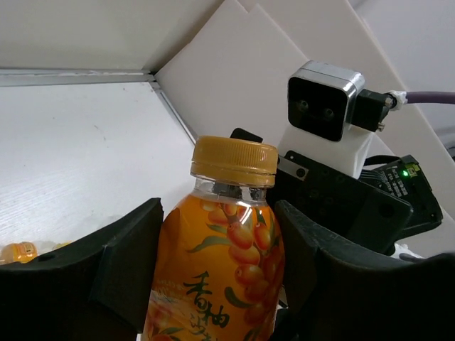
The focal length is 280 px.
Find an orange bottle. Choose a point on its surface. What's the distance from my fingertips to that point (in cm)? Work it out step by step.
Where the fingertips would meet: at (218, 204), depth ≈ 14.9 cm
Orange bottle: at (220, 266), depth ≈ 10.7 cm
Ahead = object depth − fingertip depth = 10.7 − 14.9 = -4.2 cm
Right of the fingertips ≈ 0.2 cm
Down from the fingertips ≈ 1.9 cm
Total distance = √(ahead² + right² + down²) = √((-4.2)² + 0.2² + 1.9²) = 4.6 cm
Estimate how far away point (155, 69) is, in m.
0.92
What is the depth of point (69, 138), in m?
0.57
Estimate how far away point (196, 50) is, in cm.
85.6
